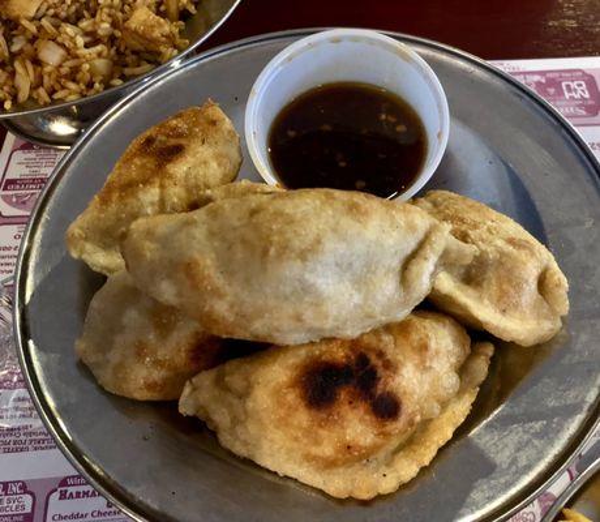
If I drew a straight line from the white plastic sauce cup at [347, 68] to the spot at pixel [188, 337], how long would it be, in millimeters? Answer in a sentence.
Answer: I'd say 121 millimetres.
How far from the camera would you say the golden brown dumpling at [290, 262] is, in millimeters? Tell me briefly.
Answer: Close to 271 millimetres.
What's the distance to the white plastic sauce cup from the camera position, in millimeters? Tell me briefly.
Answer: Roughly 364 millimetres.
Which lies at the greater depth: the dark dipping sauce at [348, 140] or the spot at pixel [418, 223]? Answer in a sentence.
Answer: I'd go with the dark dipping sauce at [348, 140].
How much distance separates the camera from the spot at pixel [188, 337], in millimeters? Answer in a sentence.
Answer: The camera is 306 millimetres from the spot at pixel [188, 337].
